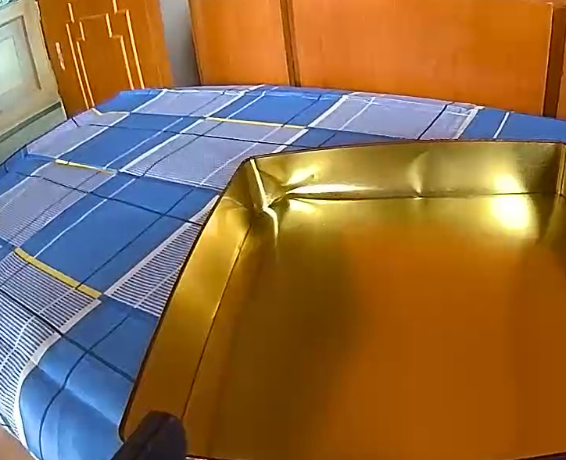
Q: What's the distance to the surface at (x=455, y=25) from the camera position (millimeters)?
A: That's 543 millimeters.
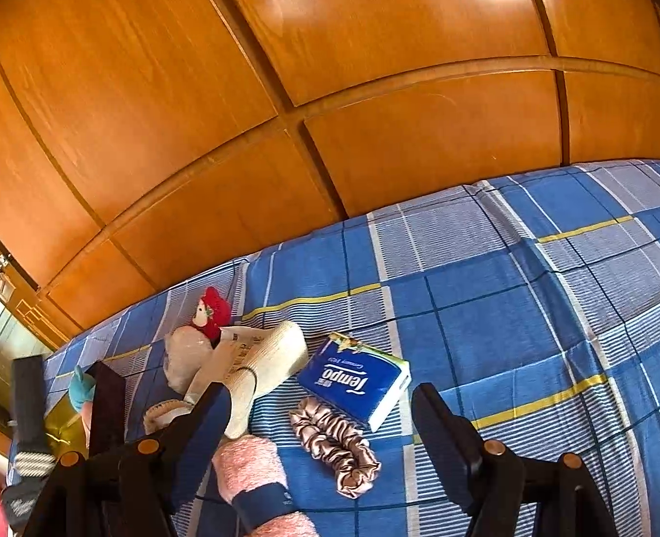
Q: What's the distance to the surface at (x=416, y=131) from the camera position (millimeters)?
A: That's 351 millimeters.
